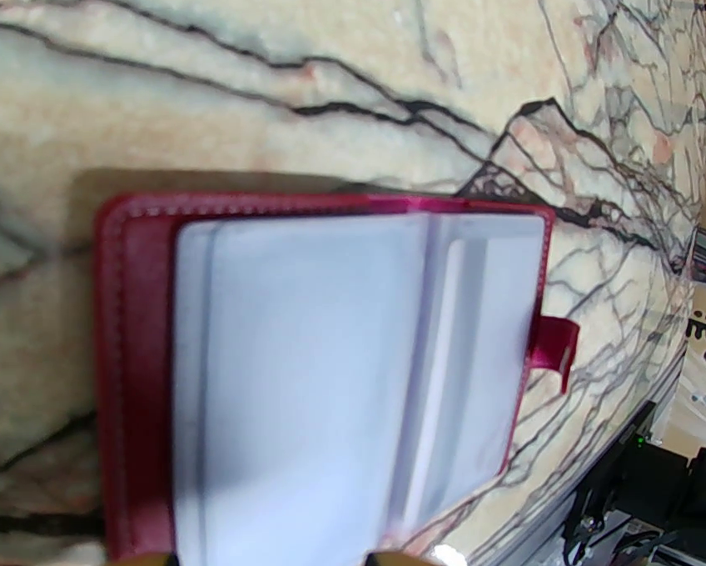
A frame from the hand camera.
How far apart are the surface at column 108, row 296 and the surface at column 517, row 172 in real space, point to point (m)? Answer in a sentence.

I'd say 0.14 m.

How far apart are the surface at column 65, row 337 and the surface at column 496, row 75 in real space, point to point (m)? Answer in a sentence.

I'd say 0.14 m.

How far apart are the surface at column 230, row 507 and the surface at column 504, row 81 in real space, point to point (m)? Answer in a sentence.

I'd say 0.14 m.

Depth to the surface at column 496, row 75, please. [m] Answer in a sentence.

I'd estimate 0.16 m.

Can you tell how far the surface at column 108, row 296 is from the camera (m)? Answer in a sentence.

I'd say 0.08 m.

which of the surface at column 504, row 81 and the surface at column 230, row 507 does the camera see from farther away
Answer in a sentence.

The surface at column 504, row 81 is the farther one.

